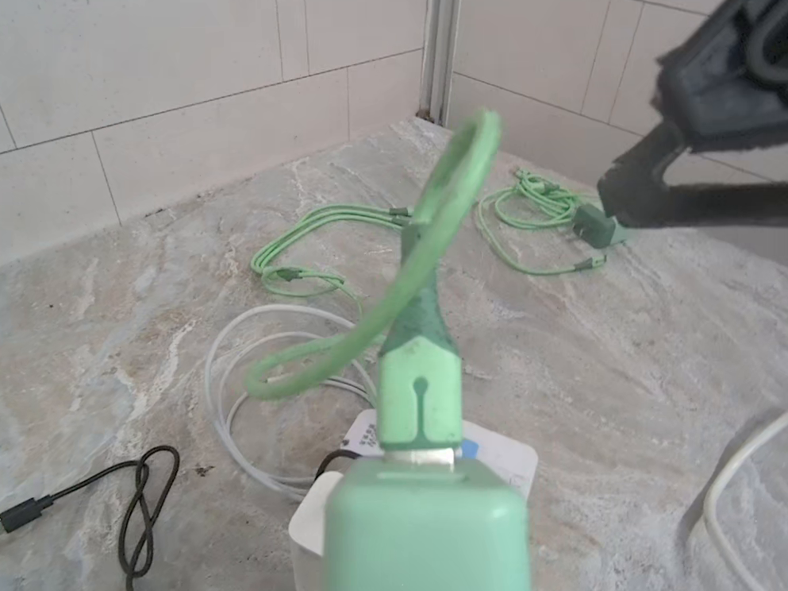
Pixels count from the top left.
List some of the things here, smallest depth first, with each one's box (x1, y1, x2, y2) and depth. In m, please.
- white power cord: [202, 304, 375, 501]; 0.308 m
- green USB cable: [251, 204, 411, 315]; 0.455 m
- green USB cable: [475, 168, 606, 276]; 0.557 m

